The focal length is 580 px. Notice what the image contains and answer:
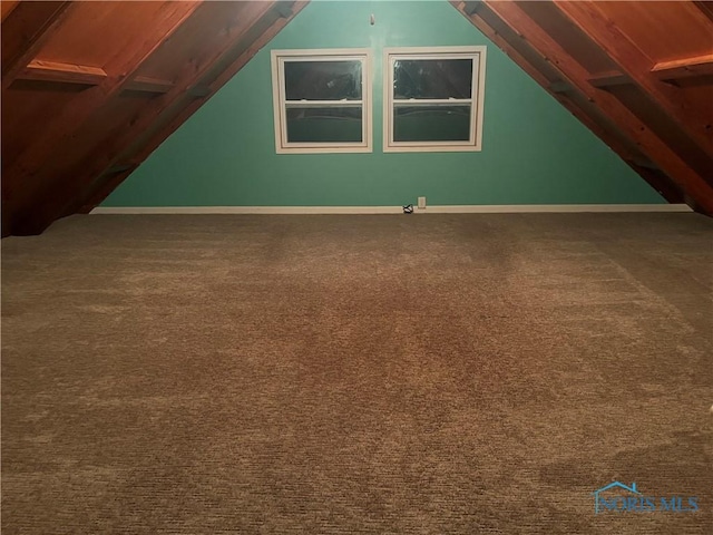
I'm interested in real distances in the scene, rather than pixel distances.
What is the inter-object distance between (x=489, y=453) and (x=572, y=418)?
37 cm

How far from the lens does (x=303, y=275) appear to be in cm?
347

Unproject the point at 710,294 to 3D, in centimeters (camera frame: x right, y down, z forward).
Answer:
(185, 14, 302)

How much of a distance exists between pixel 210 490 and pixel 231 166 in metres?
4.17

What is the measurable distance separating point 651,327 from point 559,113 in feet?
10.0

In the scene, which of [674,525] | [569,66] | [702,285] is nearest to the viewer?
[674,525]

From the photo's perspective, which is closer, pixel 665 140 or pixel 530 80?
pixel 665 140

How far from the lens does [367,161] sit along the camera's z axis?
5301 mm

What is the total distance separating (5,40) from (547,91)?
426cm

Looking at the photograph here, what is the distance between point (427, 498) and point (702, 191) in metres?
3.91

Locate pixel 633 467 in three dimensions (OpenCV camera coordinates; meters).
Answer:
(0.80, 0.58, 1.66)

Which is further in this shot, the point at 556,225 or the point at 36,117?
the point at 556,225

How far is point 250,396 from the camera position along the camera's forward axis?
208 centimetres

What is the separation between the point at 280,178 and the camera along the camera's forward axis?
5.38m

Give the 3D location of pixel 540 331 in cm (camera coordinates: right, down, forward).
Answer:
(84, 29, 262)

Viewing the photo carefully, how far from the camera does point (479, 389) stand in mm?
2107

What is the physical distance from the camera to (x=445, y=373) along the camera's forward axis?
2230 mm

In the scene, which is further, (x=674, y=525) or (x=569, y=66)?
(x=569, y=66)

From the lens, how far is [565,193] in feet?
17.5

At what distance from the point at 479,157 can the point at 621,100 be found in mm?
1465

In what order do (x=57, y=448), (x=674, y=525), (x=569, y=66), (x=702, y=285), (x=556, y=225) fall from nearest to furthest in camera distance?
(x=674, y=525) → (x=57, y=448) → (x=702, y=285) → (x=569, y=66) → (x=556, y=225)

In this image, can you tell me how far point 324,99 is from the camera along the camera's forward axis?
5297mm

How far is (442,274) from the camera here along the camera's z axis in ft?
11.4
